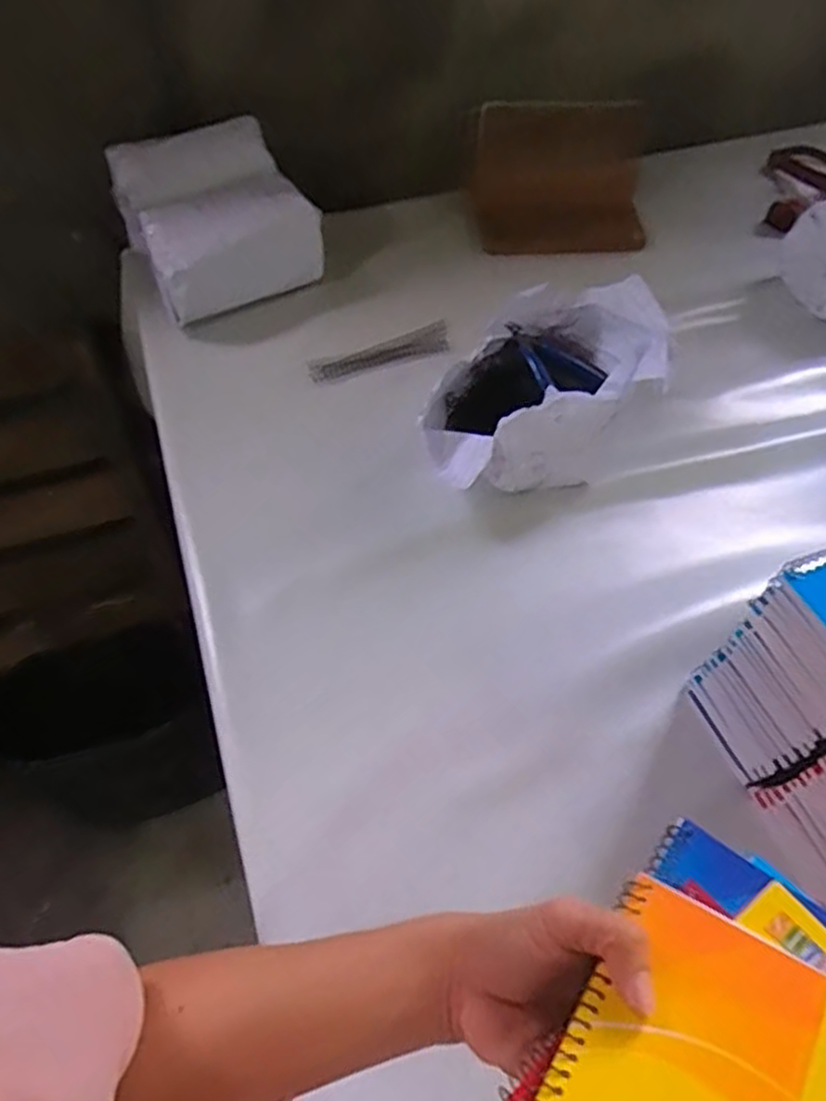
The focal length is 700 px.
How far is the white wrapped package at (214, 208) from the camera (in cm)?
81.4
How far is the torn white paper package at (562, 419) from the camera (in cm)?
68.5
